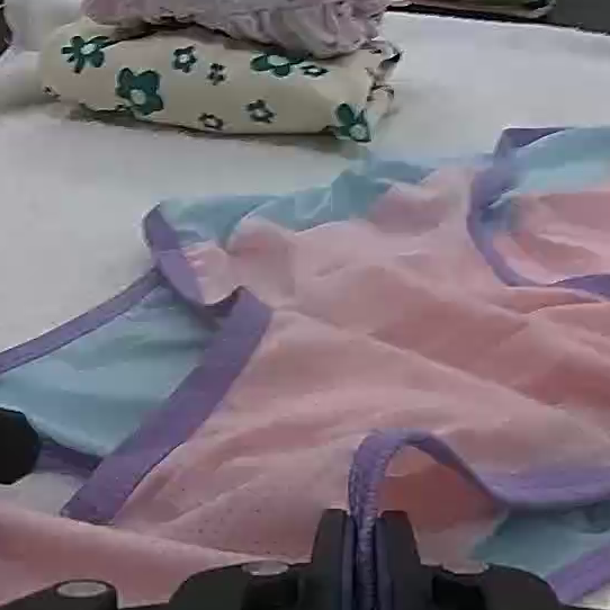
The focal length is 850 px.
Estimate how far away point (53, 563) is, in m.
0.171
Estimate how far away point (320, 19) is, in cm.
41.0
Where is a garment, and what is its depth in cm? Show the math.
Location: (200, 79)
Endpoints: (213, 132), (222, 34)
Size in the image = sqrt((222 - 213)**2 + (132 - 34)**2) = 98 px
Physical size ~ 5.4 cm
Depth = focal length * physical size / size in the image = 850 * 5.4 / 98 = 46.8 cm
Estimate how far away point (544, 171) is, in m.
0.422
